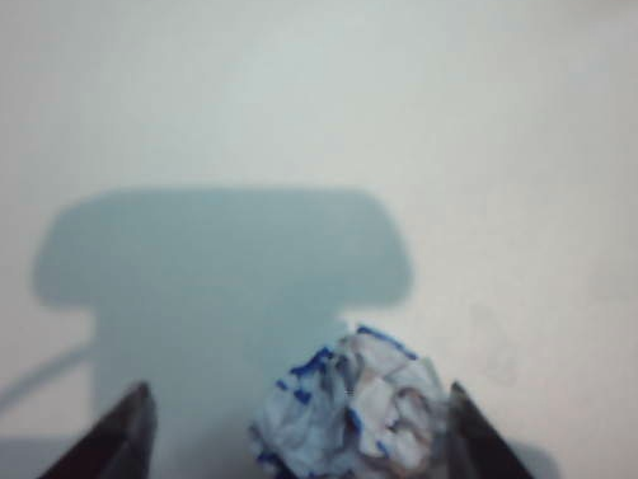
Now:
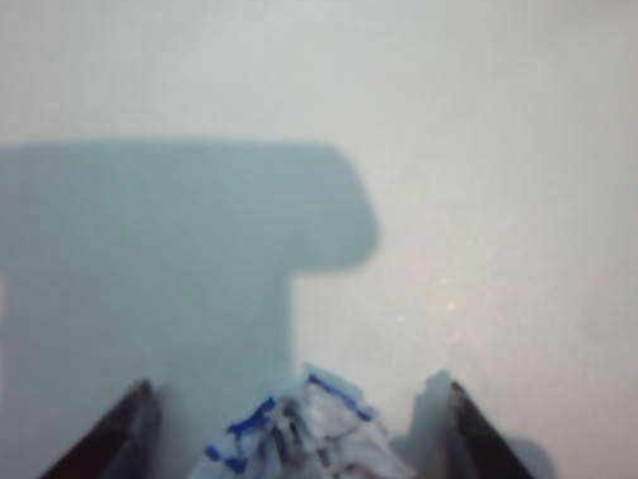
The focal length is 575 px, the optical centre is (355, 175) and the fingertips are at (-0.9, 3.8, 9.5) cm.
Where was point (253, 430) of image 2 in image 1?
[313, 372]
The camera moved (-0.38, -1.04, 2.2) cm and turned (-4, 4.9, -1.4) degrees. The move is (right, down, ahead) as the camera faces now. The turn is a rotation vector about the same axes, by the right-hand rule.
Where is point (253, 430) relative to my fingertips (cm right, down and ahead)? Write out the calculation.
Match in image 1: (313, 372)
Lens distortion: small
Without the rotation = (313, 372) rotated by (4, -4.9, 1.4) degrees = (260, 328)
Parallax in y = 328 - 430 = -102 px
Pixels from centre = 328 - 175 = 153 px
Depth = (focal length * move down - pixels from centre * move ahead) / parallax = (575 * (-1.04) - 153 * 2.2) / (-102) = (-598 - 336.6) / (-102) = -934.6 / (-102) = 9.2 cm
Right of the camera = (x - centre x) * depth / focal length = (253 - 355) * 9.2 / 575 = -1.6 cm
Down from the camera = (y - centre y) * depth / focal length = (430 - 175) * 9.2 / 575 = 4.1 cm
Offset = (right, down, depth) - fingertips = (-1.6, 4.1, 9.2) - (-0.9, 3.8, 9.5) = (-0.7, 0.3, -0.3) cm
Would closing now pinch that exact spot? yes
